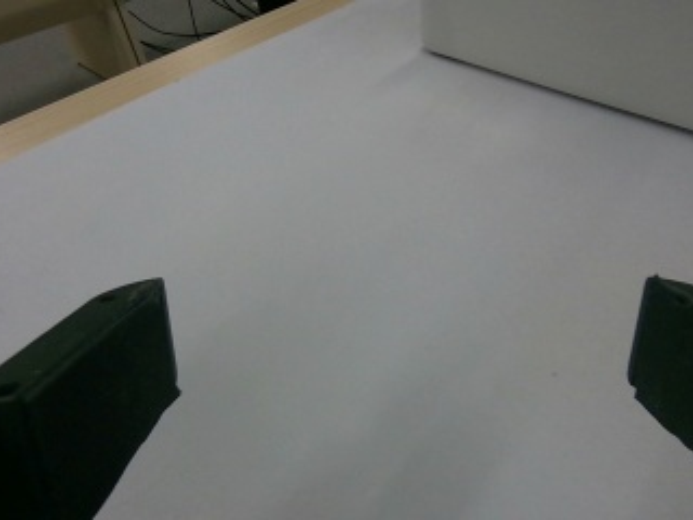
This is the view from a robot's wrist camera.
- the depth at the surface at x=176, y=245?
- around 10 inches
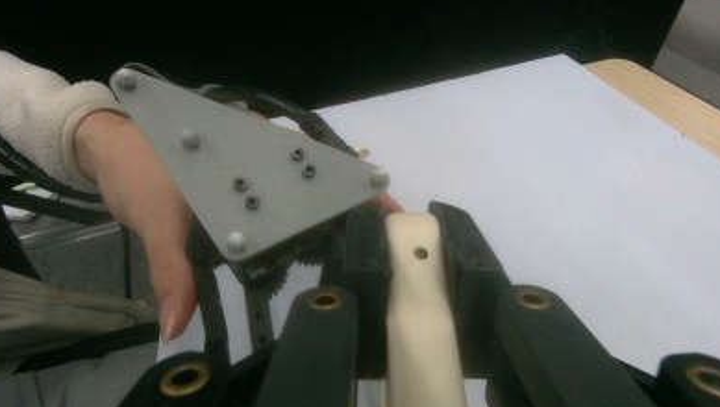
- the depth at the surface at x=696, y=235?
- around 12 inches
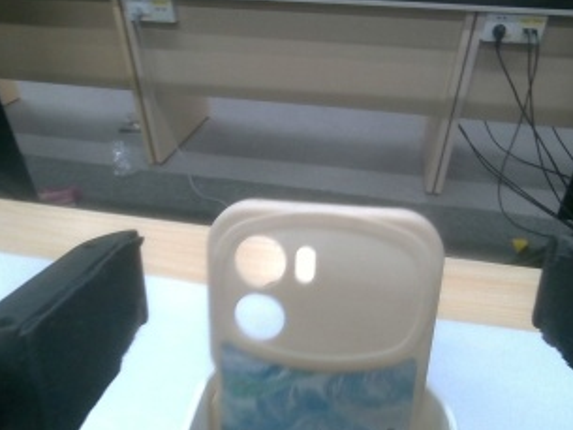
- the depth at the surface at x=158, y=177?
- around 69 inches
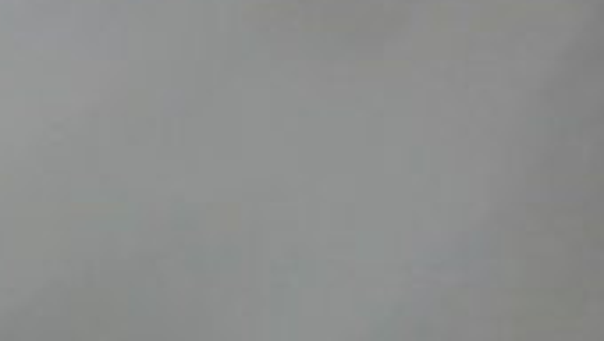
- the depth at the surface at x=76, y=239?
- around 9 inches
